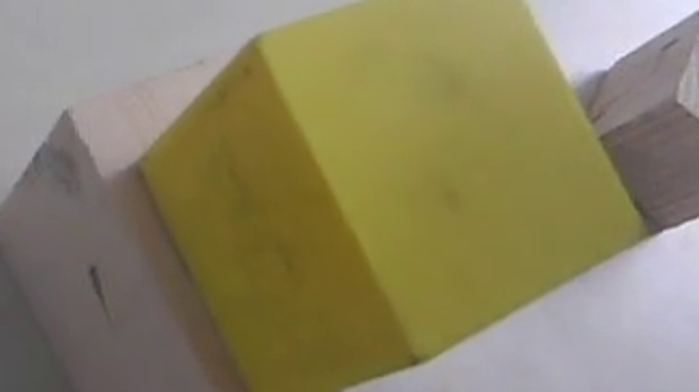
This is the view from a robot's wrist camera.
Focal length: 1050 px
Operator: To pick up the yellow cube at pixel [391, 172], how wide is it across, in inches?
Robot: The yellow cube at pixel [391, 172] measures 3.2 in across.
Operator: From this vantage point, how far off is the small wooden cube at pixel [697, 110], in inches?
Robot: Looking through the camera, the small wooden cube at pixel [697, 110] is about 13.8 in away.
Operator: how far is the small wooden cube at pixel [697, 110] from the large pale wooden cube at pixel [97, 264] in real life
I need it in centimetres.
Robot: From the large pale wooden cube at pixel [97, 264] to the small wooden cube at pixel [697, 110] it is 22.0 cm.
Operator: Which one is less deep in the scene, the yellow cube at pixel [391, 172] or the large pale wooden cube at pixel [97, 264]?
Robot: Of the large pale wooden cube at pixel [97, 264] and the yellow cube at pixel [391, 172], the one nearer the lens is the yellow cube.
